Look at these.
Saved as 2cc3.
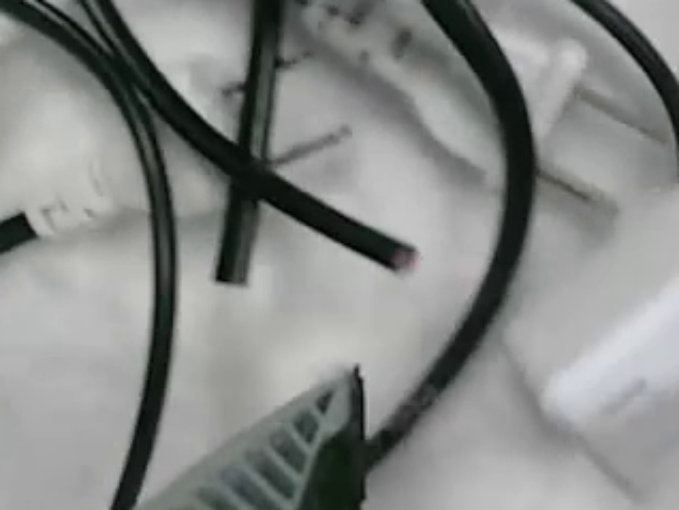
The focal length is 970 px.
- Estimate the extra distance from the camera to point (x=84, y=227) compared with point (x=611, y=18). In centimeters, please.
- 2.3 centimeters, approximately.
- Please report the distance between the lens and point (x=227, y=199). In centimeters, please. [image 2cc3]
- I'd say 13.5 centimeters.
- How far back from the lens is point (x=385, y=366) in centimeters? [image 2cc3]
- The depth is 15.0 centimeters.
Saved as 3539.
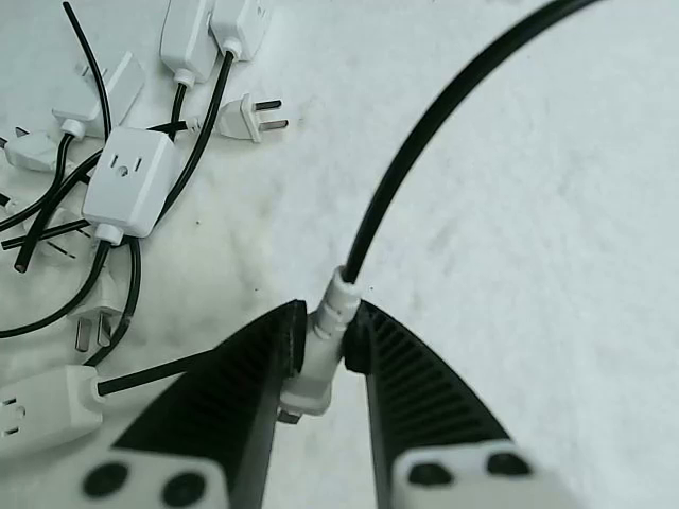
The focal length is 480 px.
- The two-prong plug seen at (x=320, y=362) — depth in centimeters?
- About 13.8 centimeters.
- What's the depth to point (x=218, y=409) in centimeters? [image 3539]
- The camera is 9.2 centimeters from point (x=218, y=409).
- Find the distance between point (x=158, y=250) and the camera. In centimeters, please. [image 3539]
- Close to 24.2 centimeters.
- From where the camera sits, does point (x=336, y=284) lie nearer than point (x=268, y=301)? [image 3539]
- yes
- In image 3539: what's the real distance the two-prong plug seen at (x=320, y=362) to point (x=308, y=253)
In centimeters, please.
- That's roughly 10.1 centimeters.
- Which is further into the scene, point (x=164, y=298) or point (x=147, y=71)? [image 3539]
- Probably point (x=147, y=71).
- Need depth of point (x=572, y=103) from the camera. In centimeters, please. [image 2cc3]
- Close to 13.2 centimeters.
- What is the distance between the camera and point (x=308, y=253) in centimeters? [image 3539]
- The camera is 23.4 centimeters from point (x=308, y=253).
